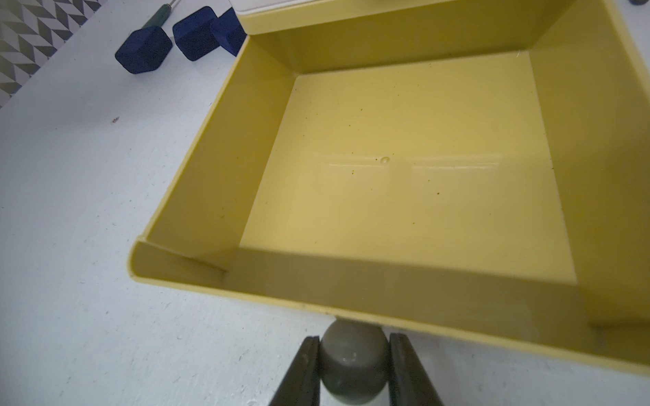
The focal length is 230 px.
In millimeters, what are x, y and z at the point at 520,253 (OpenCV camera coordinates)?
(102, 24, 111)

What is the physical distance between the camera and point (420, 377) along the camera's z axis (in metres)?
0.063

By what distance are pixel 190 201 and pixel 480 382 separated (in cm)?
16.7

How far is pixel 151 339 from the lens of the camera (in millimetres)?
158

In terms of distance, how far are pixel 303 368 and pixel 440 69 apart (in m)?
0.203

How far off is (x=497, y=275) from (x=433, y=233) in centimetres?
3.6

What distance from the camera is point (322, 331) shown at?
0.418 feet

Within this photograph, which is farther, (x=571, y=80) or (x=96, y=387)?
(x=96, y=387)

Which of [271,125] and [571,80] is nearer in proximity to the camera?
[571,80]

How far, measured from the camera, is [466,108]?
0.155 meters

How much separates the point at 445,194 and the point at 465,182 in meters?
0.014

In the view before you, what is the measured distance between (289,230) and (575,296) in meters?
0.153

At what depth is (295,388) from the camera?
0.064 m

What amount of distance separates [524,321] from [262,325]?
0.139 m

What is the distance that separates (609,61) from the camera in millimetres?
91

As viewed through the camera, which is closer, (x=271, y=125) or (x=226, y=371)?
(x=226, y=371)

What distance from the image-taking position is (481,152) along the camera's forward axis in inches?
5.46

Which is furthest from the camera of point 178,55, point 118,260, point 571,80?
point 178,55

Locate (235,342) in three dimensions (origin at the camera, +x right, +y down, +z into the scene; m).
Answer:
(-0.054, 0.080, 0.140)

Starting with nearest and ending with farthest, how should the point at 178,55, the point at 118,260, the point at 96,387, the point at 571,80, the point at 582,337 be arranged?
the point at 582,337
the point at 571,80
the point at 96,387
the point at 118,260
the point at 178,55

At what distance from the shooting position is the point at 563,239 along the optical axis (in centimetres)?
10.8

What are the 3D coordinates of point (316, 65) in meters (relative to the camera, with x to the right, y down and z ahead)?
(-0.006, -0.111, 0.204)

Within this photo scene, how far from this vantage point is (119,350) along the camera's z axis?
0.531ft
